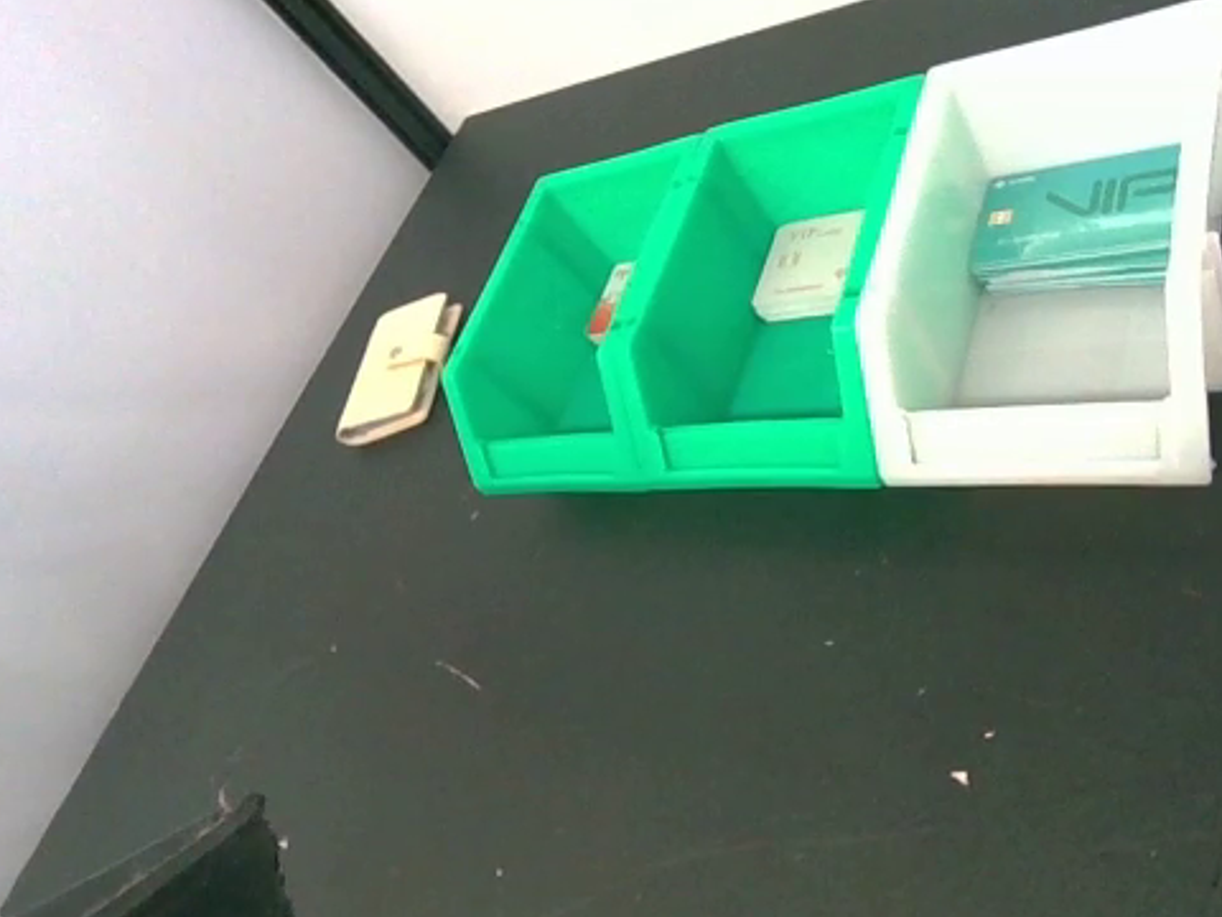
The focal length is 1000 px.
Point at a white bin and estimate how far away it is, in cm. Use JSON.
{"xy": [1019, 419], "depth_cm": 35.7}
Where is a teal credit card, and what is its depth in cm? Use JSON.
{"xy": [1080, 215], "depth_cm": 42.7}
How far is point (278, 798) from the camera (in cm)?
54.0
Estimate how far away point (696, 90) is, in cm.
69.9
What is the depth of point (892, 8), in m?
0.622
